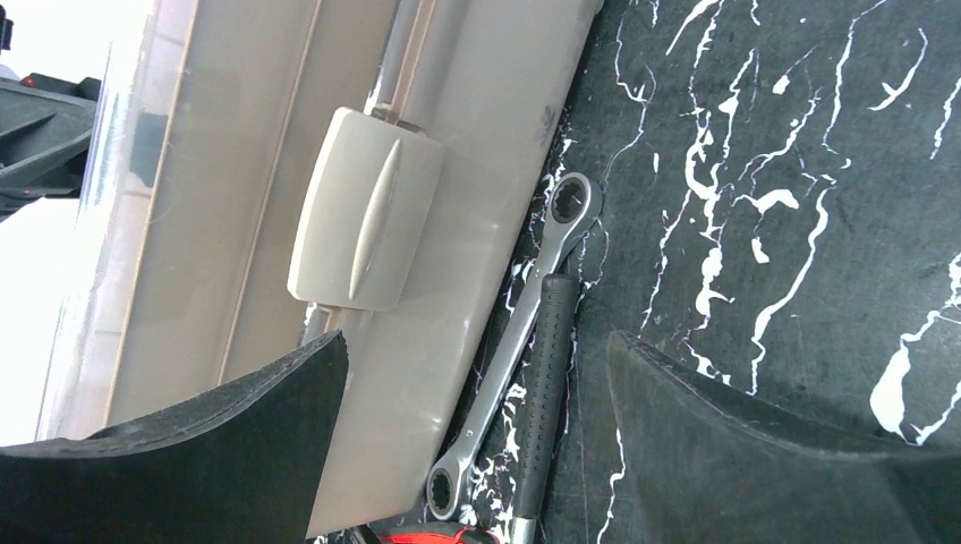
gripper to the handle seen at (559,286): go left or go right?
right

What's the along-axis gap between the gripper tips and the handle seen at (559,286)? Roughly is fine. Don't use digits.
eight centimetres

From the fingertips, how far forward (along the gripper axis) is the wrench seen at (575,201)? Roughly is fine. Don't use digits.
thirteen centimetres

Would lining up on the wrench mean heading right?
yes

